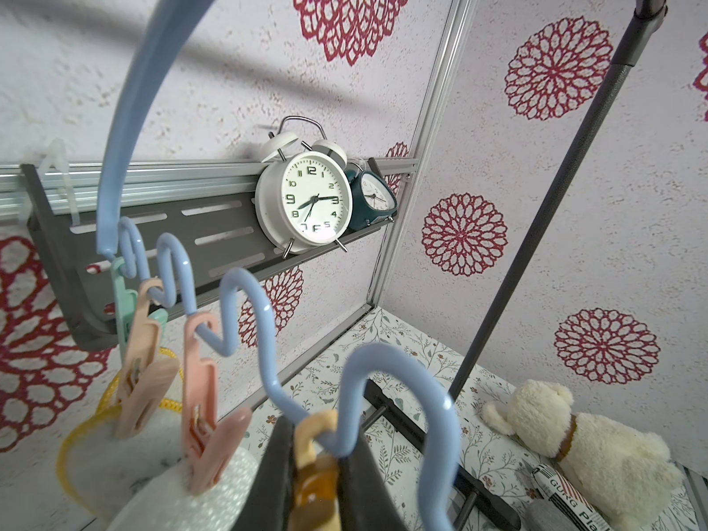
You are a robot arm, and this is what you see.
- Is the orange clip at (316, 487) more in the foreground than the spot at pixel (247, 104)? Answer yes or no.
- yes
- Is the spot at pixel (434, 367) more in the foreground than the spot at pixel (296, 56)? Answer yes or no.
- no
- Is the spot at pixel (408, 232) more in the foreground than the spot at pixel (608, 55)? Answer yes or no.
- no
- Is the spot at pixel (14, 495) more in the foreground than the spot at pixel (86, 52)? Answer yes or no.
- no
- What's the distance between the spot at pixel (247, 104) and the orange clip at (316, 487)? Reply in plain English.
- Straight-line distance, the spot at pixel (247, 104) to the orange clip at (316, 487): 14.9 inches.
